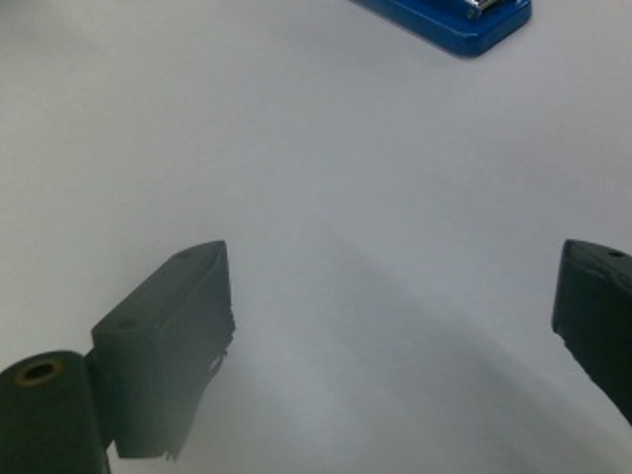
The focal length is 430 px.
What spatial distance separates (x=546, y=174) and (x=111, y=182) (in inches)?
7.19

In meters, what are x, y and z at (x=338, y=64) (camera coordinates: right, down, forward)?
(0.011, -0.085, 0.209)

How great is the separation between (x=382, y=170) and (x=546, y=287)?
0.247ft

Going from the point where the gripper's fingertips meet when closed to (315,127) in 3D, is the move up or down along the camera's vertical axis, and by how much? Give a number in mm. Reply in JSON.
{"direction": "up", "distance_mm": 55}

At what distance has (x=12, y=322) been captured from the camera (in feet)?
0.559

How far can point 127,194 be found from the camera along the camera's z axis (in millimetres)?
193

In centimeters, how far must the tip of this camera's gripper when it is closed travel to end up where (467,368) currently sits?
4.8

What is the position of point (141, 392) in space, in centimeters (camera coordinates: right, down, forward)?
(-2.6, 2.3, 6.7)

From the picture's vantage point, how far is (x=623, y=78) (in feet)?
0.563

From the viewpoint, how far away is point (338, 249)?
159 mm

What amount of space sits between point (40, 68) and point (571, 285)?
28.7cm

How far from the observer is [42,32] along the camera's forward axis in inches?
10.71

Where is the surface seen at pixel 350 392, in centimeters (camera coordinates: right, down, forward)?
(1.1, 4.8, 13.4)

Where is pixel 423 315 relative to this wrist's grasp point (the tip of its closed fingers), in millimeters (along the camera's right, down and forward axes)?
(17, 20, 29)

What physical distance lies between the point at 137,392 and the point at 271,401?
0.253ft

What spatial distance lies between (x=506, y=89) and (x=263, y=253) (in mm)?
126

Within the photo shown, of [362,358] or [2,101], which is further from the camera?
[2,101]

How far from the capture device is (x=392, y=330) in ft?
0.460

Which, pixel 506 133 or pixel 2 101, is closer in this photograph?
pixel 506 133

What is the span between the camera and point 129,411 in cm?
6.8

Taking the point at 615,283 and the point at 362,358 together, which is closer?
the point at 615,283

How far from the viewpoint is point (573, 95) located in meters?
0.172

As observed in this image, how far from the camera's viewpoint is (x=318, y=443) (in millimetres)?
128

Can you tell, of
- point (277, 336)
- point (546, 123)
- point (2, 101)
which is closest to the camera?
point (277, 336)

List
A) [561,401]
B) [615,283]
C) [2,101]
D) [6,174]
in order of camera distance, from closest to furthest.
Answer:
[615,283]
[561,401]
[6,174]
[2,101]

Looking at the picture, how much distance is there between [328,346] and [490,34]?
0.515 ft

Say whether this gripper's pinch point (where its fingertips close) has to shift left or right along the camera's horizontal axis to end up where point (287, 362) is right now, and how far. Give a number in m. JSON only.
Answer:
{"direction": "left", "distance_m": 0.028}
